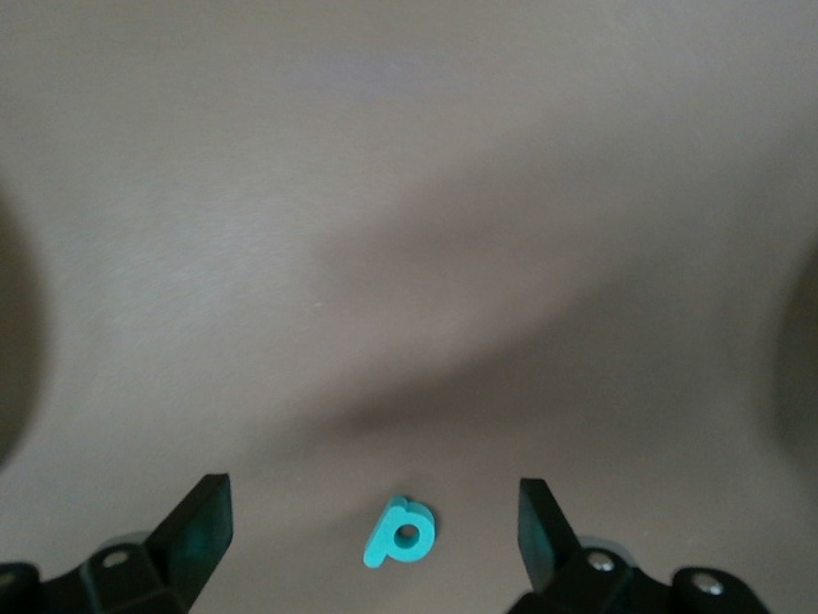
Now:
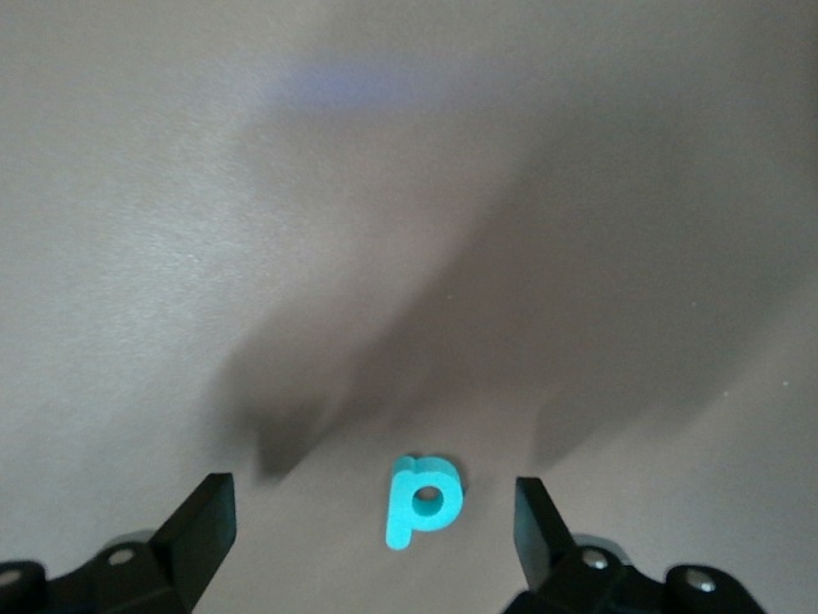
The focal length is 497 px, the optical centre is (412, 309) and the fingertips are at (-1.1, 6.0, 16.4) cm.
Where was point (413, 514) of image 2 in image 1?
[392, 543]
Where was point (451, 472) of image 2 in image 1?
[430, 519]
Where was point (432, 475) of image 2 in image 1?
[417, 517]
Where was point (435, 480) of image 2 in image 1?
[417, 521]
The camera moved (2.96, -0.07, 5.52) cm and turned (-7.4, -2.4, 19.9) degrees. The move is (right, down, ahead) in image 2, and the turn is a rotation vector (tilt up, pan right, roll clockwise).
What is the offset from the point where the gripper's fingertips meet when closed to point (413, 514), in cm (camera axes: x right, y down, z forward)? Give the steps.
In image 1: (392, 543)
Lens distortion: small
Corrected for the turn = (392, 543) rotated by (7.4, 2.4, -19.9) degrees = (479, 460)
Shift in x = 479 - 413 = 66 px
Pixels from centre = 479 - 412 = 67 px
Depth = (focal length · move right - pixels from centre · move ahead) / shift = (497 · 2.96 - 67 · 5.52) / 66 = (1471.12 - 369.84) / 66 = 1101.28 / 66 = 16.7 cm
Right of the camera = (x - centre x) · depth / focal length = (413 - 412) · 16.7 / 497 = 0.0 cm
Down from the camera = (y - centre y) · depth / focal length = (514 - 309) · 16.7 / 497 = 6.9 cm
From the fingertips = (right, down, depth) - fingertips = (0.0, 6.9, 16.7) - (-1.1, 6.0, 16.4) = (1.1, 0.9, 0.3) cm
Would the fingertips close on that exact spot? maybe
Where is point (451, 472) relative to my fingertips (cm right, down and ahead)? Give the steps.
In image 1: (430, 519)
Lens distortion: small
Corrected for the turn = (430, 519) rotated by (7.4, 2.4, -19.9) degrees = (506, 428)
Shift in x = 506 - 451 = 55 px
Pixels from centre = 506 - 412 = 94 px
Depth = (focal length · move right - pixels from centre · move ahead) / shift = (497 · 2.96 - 94 · 5.52) / 55 = (1471.12 - 518.88) / 55 = 952.24 / 55 = 17.3 cm
Right of the camera = (x - centre x) · depth / focal length = (451 - 412) · 17.3 / 497 = 1.4 cm
Down from the camera = (y - centre y) · depth / focal length = (472 - 309) · 17.3 / 497 = 5.7 cm
From the fingertips = (right, down, depth) - fingertips = (1.4, 5.7, 17.3) - (-1.1, 6.0, 16.4) = (2.5, -0.3, 0.9) cm
Would the fingertips close on that exact spot? maybe
